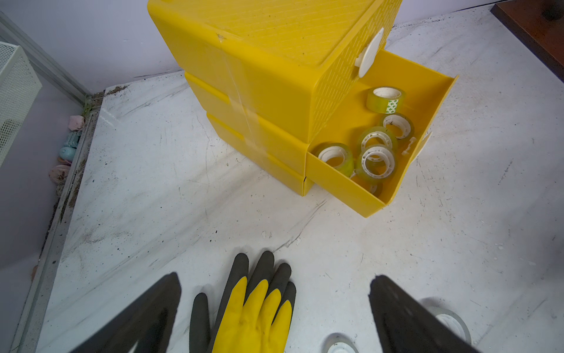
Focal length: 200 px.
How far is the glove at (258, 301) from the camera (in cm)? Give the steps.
Physical size ≈ 13.6 cm
Edges: (194, 301), (294, 301)
Apparent size = 294 - 194 = 100 px
Depth = focal length * physical size / apparent size = 200 * 13.6 / 100 = 27.2 cm
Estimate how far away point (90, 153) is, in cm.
42.2
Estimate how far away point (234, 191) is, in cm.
35.5
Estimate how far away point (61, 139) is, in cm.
46.1
